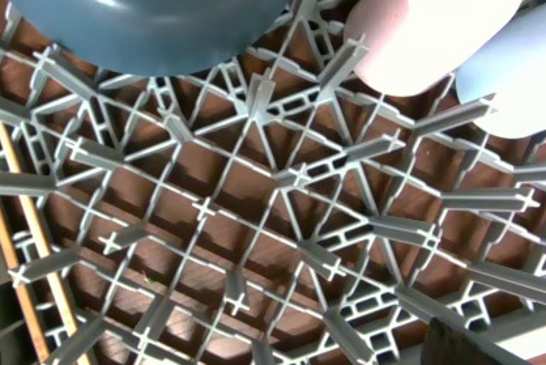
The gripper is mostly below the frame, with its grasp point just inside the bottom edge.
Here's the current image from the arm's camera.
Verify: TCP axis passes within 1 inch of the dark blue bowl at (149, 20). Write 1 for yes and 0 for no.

0

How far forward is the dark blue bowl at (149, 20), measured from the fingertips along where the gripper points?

The dark blue bowl at (149, 20) is 17.0 centimetres ahead.

